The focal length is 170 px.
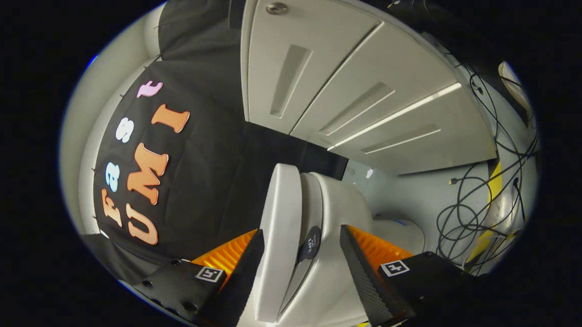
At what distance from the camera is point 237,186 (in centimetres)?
89.6

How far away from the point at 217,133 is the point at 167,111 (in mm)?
450

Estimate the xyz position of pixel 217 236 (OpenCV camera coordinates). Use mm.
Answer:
(-463, 517, 865)

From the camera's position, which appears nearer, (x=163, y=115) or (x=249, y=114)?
(x=249, y=114)

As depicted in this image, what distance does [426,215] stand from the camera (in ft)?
1.045

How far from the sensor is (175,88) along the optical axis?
0.834 meters

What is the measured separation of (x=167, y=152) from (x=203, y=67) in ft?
2.358

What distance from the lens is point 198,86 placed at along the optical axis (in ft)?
2.842

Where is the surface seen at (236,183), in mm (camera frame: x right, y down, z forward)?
(-306, 130, 896)

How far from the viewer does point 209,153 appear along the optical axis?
87.0 cm

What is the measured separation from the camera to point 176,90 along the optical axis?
0.835 meters

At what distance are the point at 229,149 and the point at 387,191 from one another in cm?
81.6

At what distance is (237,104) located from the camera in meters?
0.912

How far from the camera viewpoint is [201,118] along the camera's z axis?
2.854 feet

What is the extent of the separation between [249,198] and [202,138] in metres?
0.487

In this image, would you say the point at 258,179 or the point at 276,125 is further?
the point at 258,179
